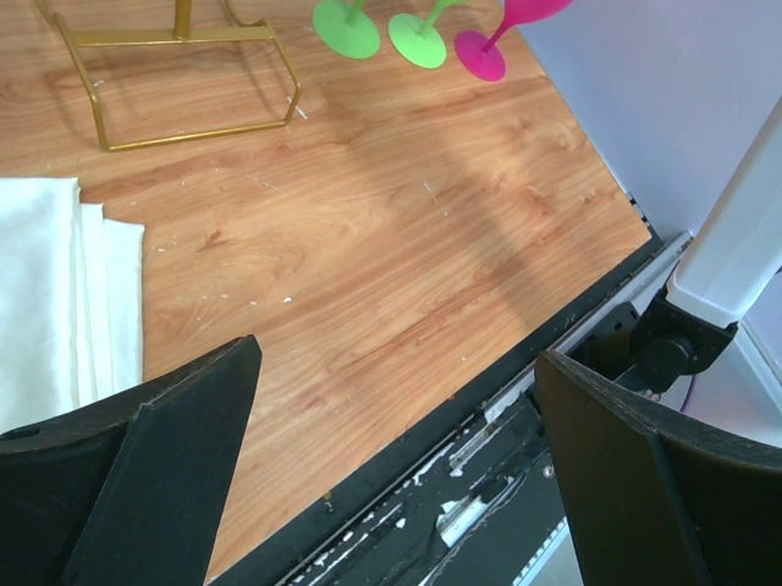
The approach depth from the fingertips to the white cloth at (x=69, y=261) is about 12 centimetres.
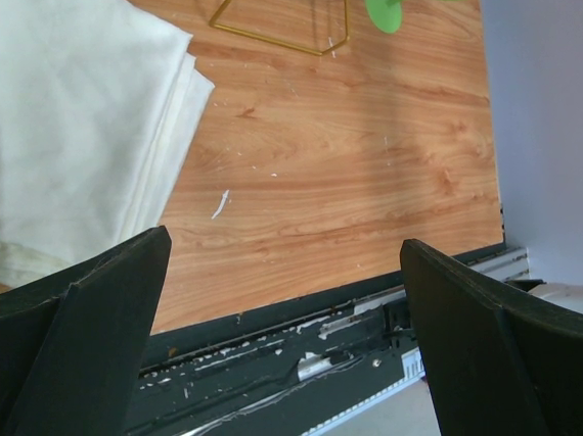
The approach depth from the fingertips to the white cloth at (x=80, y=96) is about 18 centimetres.
